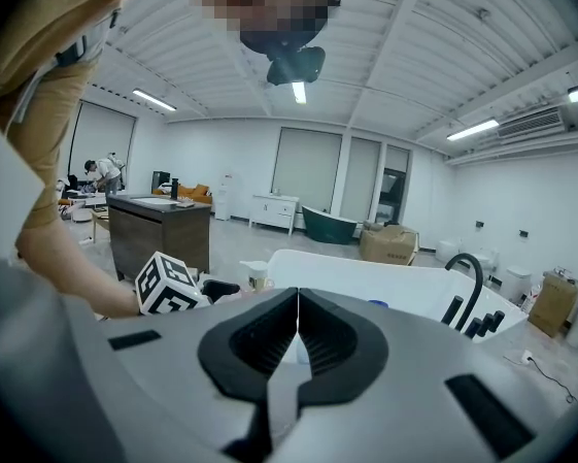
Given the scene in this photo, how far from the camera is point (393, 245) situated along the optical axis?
213.0 cm

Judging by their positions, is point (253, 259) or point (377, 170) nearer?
point (253, 259)

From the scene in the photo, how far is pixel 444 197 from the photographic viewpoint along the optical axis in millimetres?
2890

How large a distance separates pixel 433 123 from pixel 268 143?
372.3 centimetres

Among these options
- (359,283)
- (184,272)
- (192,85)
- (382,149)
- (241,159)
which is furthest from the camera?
(241,159)

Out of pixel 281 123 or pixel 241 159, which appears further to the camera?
pixel 241 159

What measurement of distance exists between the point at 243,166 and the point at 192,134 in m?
2.032

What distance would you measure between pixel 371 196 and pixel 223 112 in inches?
173.20

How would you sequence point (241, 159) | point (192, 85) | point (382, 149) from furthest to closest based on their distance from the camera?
1. point (241, 159)
2. point (382, 149)
3. point (192, 85)

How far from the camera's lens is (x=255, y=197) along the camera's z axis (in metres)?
3.301

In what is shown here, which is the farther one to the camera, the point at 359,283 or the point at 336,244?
the point at 336,244

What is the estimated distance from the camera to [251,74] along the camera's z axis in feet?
5.709

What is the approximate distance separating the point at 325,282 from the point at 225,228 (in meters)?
2.783

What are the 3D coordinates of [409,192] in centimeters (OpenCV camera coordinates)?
(295.1, -90.3, 308.2)

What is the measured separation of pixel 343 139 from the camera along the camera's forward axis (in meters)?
3.139

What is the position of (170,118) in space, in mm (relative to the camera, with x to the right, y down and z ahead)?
(-3783, -3375, 3422)

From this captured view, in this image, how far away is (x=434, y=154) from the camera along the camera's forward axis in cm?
269.8

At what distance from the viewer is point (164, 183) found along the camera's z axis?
3929 millimetres

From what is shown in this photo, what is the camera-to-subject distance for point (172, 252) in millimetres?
868

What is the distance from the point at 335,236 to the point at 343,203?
98.6 cm

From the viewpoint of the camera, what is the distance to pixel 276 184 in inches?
146.07

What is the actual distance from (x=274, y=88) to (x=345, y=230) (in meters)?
3.146

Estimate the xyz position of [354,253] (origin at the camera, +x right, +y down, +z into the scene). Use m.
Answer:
(1.253, 0.433, 2.813)
